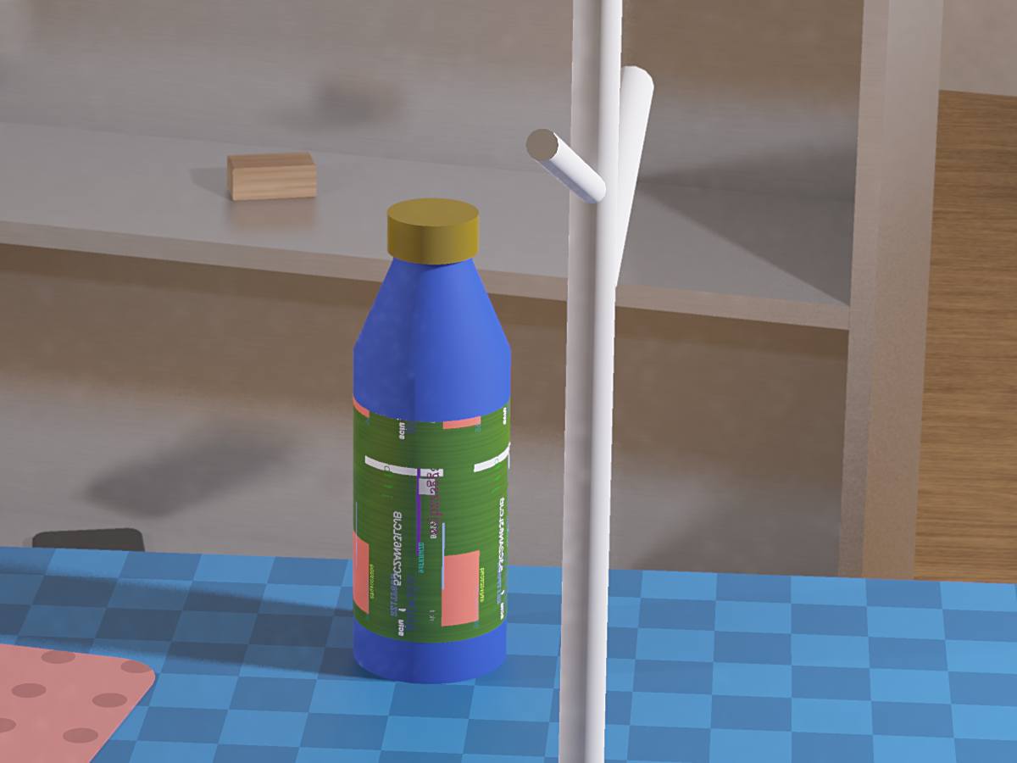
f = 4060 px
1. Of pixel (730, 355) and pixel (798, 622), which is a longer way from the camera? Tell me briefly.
Of pixel (730, 355) and pixel (798, 622), the more remote from the camera is pixel (730, 355).
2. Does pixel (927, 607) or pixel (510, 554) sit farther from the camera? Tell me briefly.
Of pixel (927, 607) and pixel (510, 554), the camera is farther from pixel (510, 554).
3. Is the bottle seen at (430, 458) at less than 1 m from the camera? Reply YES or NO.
NO
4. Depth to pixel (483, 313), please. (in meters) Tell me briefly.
The distance between the lens and pixel (483, 313) is 1.33 m.
